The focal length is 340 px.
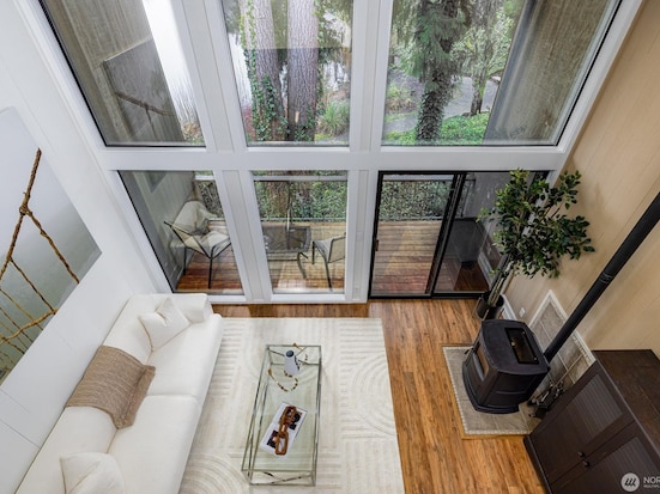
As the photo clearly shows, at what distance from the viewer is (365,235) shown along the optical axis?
349cm

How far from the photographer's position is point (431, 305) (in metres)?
4.06

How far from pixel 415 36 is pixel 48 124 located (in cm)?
269

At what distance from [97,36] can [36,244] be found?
156cm

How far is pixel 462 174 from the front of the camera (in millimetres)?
3117

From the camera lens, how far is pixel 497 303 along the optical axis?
3731 mm

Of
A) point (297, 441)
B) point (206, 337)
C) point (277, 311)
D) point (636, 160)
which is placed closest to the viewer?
point (636, 160)

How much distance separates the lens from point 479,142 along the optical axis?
2958 mm

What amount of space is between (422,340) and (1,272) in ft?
11.4

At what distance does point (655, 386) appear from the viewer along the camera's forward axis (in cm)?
193

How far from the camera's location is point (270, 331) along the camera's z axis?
3.77 meters

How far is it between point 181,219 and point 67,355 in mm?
1611

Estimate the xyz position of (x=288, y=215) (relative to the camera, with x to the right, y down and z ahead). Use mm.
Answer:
(-428, -317, 3493)

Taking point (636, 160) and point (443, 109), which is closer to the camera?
point (636, 160)

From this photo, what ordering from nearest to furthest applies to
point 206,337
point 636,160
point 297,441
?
point 636,160, point 297,441, point 206,337

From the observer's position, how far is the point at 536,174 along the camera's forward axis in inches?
124

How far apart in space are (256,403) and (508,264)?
105 inches

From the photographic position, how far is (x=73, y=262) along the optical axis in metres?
2.54

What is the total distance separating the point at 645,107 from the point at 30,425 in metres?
4.38

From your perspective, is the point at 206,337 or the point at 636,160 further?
the point at 206,337

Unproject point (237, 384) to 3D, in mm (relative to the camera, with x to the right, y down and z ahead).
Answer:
(-888, 1324, 3290)

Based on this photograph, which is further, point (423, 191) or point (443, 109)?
point (423, 191)

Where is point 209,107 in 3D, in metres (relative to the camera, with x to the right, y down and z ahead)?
(-0.94, -1.09, 2.67)
